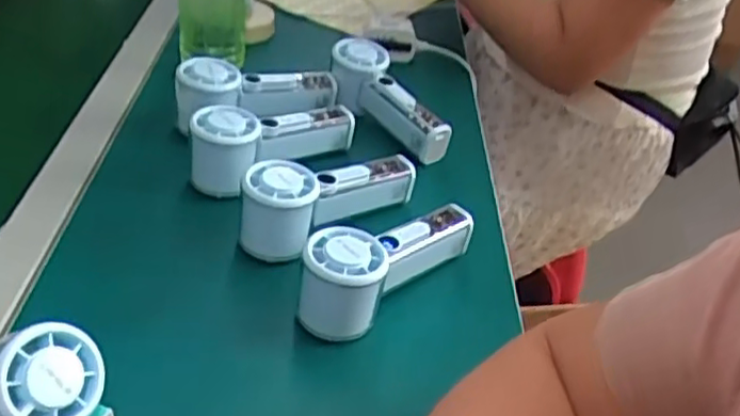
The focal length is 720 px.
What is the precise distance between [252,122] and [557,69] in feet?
1.215

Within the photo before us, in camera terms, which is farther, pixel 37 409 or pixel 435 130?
pixel 435 130

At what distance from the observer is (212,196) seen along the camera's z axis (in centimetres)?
58.6

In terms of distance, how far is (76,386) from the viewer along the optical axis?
0.373 metres

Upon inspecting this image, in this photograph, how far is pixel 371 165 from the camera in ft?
1.892

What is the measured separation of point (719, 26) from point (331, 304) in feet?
2.283

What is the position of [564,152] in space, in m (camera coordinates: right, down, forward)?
(0.250, -0.072, 0.919)

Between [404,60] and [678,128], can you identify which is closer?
[404,60]

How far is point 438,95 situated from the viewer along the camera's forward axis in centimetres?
96.1

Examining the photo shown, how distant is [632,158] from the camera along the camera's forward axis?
3.057ft

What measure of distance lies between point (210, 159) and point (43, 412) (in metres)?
0.248

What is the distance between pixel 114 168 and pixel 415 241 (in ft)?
0.792

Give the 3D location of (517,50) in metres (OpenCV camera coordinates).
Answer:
(0.202, -0.215, 0.977)

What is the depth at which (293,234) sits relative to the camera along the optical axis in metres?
0.525

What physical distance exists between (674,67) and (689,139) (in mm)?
109

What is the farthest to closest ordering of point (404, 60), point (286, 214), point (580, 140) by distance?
point (580, 140), point (404, 60), point (286, 214)

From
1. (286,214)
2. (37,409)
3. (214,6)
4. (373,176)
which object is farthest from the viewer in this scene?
(214,6)

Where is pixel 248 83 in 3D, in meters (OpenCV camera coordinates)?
(-0.108, -0.111, 0.638)

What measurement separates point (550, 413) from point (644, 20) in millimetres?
561

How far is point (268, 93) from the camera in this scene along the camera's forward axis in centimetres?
65.7

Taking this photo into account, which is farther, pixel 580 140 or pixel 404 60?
pixel 580 140

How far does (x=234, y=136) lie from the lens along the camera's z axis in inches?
21.84

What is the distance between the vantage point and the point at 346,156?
667mm
